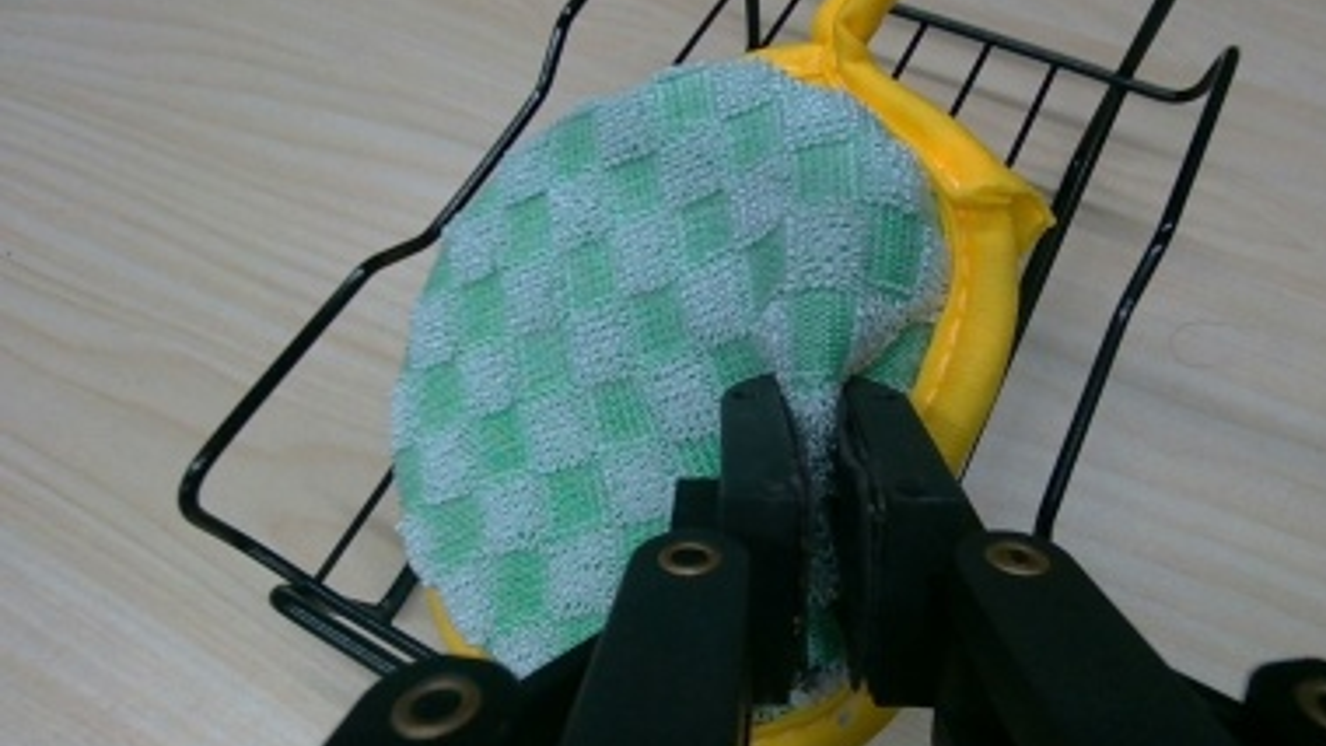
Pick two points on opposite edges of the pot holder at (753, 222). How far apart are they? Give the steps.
Real span ≈ 12.2 cm
Opposite edges: (398, 471), (1007, 170)
Span in pixels = √((1007 - 398)² + (471 - 170)²) = 679 px
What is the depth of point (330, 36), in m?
0.265
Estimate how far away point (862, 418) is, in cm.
9.0
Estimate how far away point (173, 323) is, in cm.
22.1
